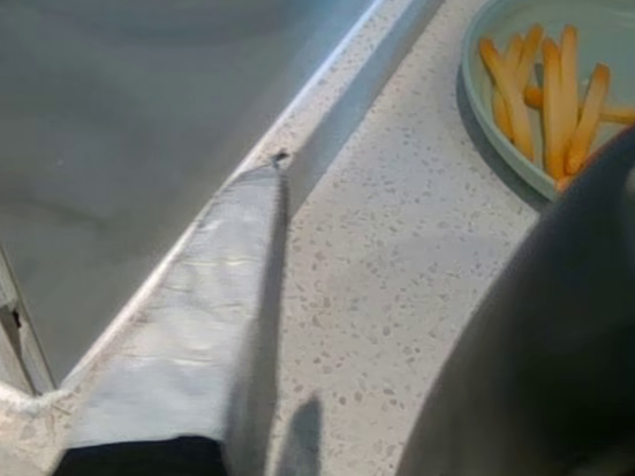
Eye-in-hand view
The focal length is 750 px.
(1) need distance the spot at (552, 166) to the spot at (345, 462)
(Unit: m) Reply in plain English.
Solution: The spot at (345, 462) lies at a distance from the spot at (552, 166) of about 0.174 meters.
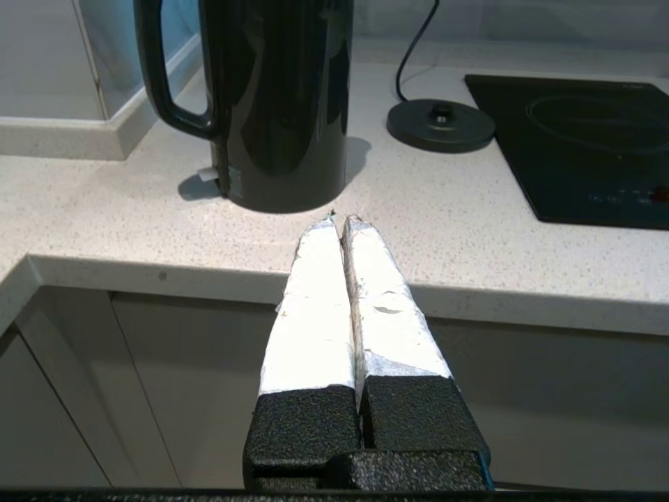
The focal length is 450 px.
(2) need distance the spot at (515, 197) to the spot at (243, 284)
(Unit: m) Reply in plain English.
Solution: The spot at (243, 284) lies at a distance from the spot at (515, 197) of about 0.296 meters.
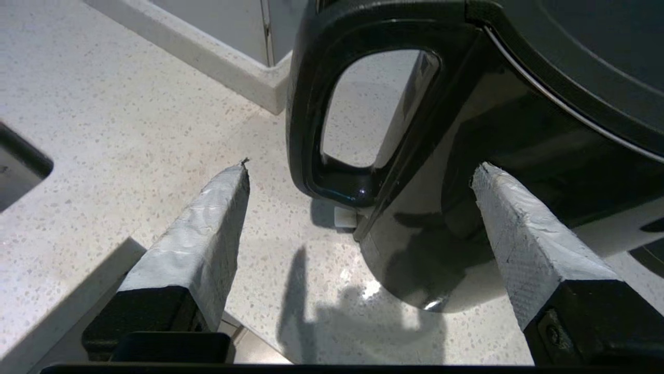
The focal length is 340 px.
(3) need distance the spot at (362, 307) to the spot at (458, 95)
(Unit: m) Reply in plain English.
Solution: The spot at (458, 95) lies at a distance from the spot at (362, 307) of about 0.196 meters.
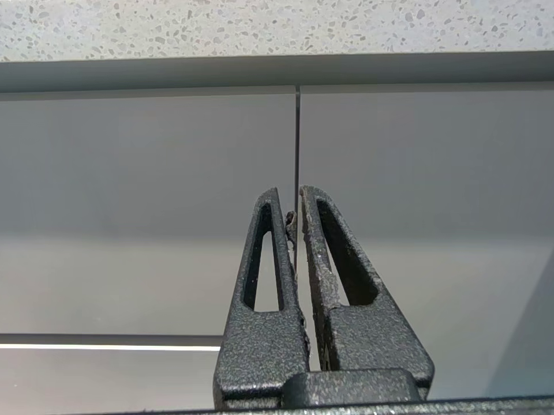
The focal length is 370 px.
(4) need distance the spot at (17, 176) to the spot at (19, 250)
(Unit: m) Reply in plain English.
Solution: The spot at (19, 250) lies at a distance from the spot at (17, 176) of about 0.095 meters.
